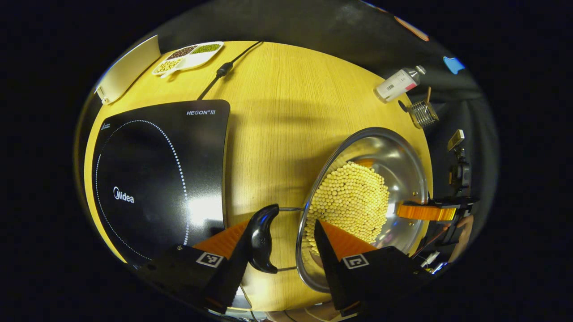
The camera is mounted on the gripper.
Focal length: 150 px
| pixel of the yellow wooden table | (277,112) |
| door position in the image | No door in this image |
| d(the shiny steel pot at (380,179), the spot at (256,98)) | 25.6 centimeters |
